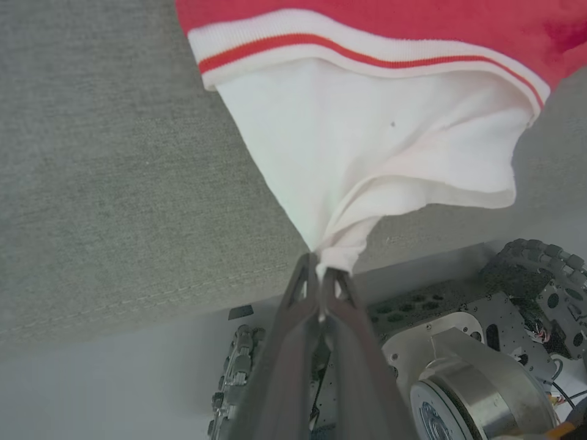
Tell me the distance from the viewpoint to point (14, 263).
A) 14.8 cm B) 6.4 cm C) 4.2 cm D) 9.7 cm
A
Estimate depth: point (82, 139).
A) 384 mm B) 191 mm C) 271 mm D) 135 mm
D
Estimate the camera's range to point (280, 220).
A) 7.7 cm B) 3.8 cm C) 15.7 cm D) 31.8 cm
C
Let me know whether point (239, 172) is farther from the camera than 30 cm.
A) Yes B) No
B
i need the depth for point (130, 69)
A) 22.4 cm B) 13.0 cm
B
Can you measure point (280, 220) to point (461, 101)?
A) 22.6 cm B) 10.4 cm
B
